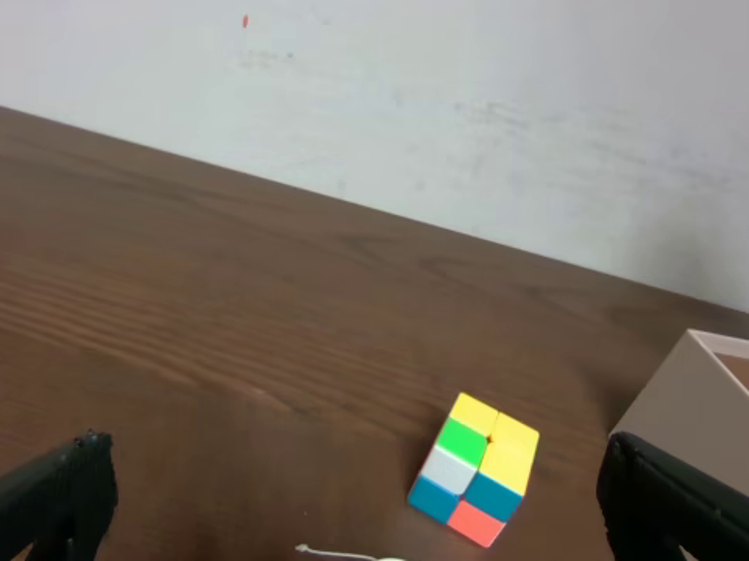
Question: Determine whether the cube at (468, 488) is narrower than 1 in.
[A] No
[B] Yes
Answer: [A]

